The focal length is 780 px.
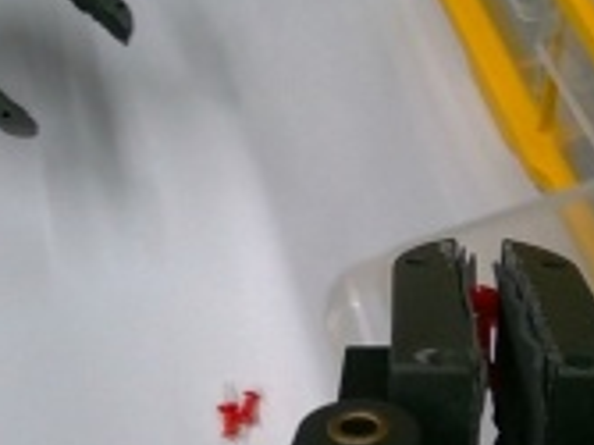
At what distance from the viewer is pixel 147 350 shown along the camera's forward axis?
35.8 centimetres

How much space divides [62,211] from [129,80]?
0.085 metres

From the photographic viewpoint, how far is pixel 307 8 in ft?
1.461

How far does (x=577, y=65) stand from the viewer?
0.269 m

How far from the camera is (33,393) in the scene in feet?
1.176

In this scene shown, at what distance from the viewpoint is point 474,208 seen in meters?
0.363

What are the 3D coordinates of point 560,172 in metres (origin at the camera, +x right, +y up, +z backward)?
(0.118, 0.022, -0.335)

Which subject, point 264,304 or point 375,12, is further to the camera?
point 375,12

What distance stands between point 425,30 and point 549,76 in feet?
0.426

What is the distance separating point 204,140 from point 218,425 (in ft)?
0.494

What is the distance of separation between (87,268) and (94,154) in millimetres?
67

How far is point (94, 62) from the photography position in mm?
451

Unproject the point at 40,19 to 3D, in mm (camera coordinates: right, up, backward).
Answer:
(-146, 117, -475)

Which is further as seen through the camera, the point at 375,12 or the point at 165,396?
the point at 375,12

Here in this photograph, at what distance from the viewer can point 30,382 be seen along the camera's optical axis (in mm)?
361

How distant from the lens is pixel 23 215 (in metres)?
0.408

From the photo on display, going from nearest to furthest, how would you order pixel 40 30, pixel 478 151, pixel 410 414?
pixel 410 414 → pixel 478 151 → pixel 40 30
